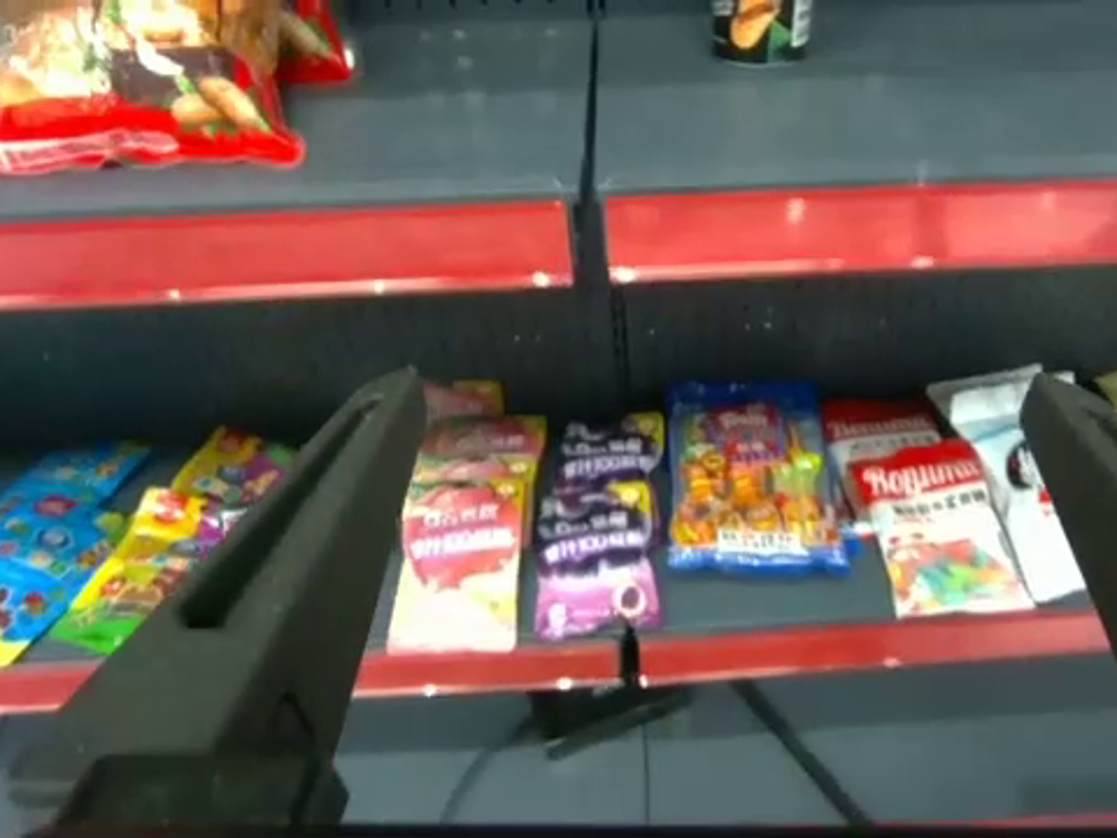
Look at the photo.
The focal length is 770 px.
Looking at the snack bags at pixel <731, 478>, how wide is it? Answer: 0.152 meters
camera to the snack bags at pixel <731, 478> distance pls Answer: 0.728 meters
